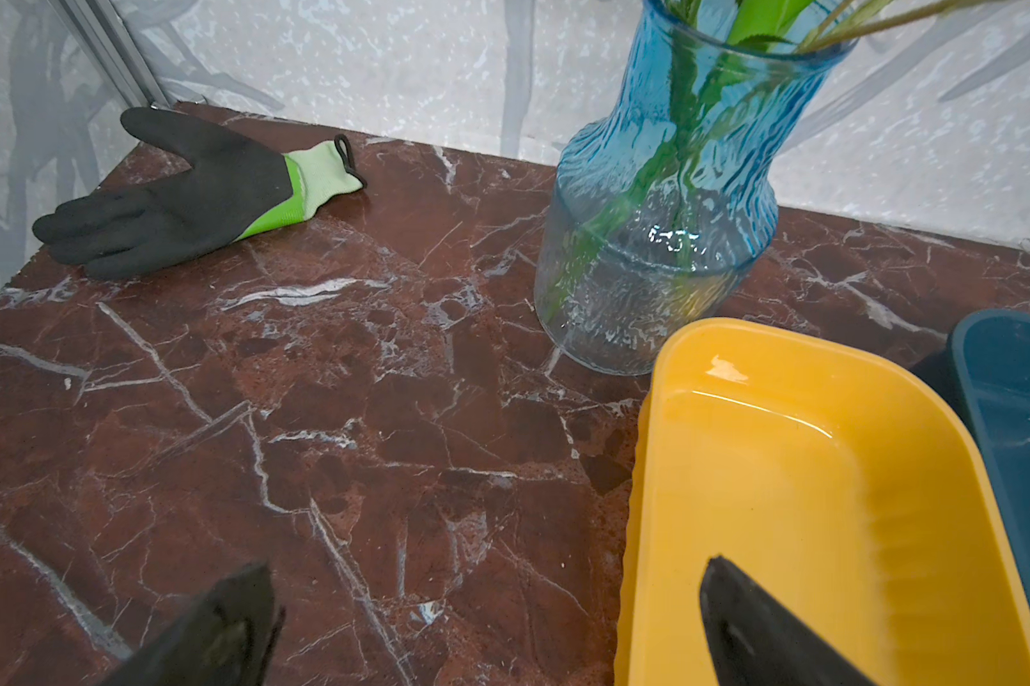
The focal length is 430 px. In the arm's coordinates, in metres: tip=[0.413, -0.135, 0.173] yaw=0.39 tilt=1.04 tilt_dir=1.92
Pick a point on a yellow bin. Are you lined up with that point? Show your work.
Yellow bin: at (808, 465)
Going straight down, the gripper lands at: (467, 613)
Gap right in the picture: about 0.218 m
Gap up in the picture: about 0.076 m
Picture right, in the arm's axes = (cos(yaw), sin(yaw)) = (cos(0.39), sin(0.39)) = (0.925, 0.380)
Picture up, in the arm's axes = (-sin(yaw), cos(yaw)) = (-0.380, 0.925)
Move = gap right * picture right + gap up * picture up = 0.218 * (0.925, 0.380) + 0.076 * (-0.380, 0.925) = (0.173, 0.153) m
Target = tip + move = (0.413, -0.135) + (0.173, 0.153) = (0.586, 0.018) m
Distance to move = sqrt(0.173^2 + 0.153^2) = 0.231 m
Lined up (within 0.02 m)? 0.231 >= 0.02, so no
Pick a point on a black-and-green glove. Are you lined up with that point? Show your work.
Black-and-green glove: at (245, 191)
Going straight down, the gripper lands at: (467, 613)
Gap right in the picture: about -0.193 m
Gap up in the picture: about 0.289 m
Picture right, in the arm's axes = (cos(yaw), sin(yaw)) = (cos(0.39), sin(0.39)) = (0.925, 0.380)
Picture up, in the arm's axes = (-sin(yaw), cos(yaw)) = (-0.380, 0.925)
Move = gap right * picture right + gap up * picture up = -0.193 * (0.925, 0.380) + 0.289 * (-0.380, 0.925) = (-0.288, 0.194) m
Target = tip + move = (0.413, -0.135) + (-0.288, 0.194) = (0.125, 0.059) m
Distance to move = sqrt((-0.288)^2 + 0.194^2) = 0.347 m
Lined up (within 0.02 m)? 0.347 >= 0.02, so no
